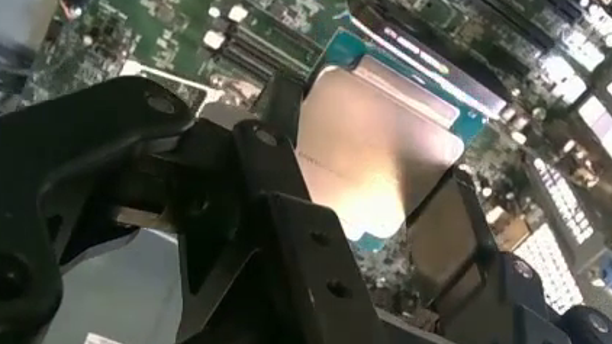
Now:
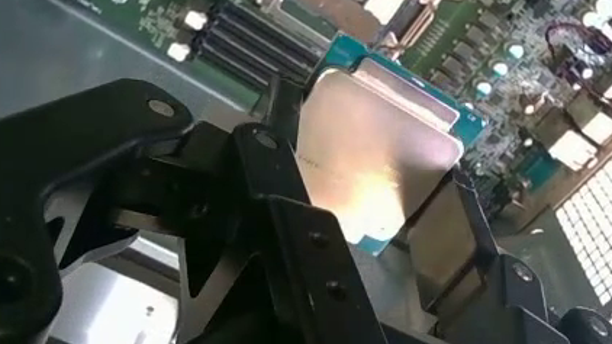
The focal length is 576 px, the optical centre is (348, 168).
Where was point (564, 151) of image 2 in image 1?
hidden
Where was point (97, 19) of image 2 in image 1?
hidden
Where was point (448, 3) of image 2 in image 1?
hidden
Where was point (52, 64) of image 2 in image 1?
hidden
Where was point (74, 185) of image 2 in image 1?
on the gripper
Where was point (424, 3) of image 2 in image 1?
hidden
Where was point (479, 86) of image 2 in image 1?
hidden
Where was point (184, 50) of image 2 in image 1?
hidden
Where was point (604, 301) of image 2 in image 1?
out of view
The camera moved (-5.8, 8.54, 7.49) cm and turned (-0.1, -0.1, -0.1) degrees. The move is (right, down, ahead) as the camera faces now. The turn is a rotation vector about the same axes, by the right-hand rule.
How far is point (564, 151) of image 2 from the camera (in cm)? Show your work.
Match in image 1: hidden, so can't triangulate
Depth ≈ 31.8 cm
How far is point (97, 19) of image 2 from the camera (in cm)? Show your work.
Match in image 1: hidden, so can't triangulate
Depth ≈ 30.5 cm
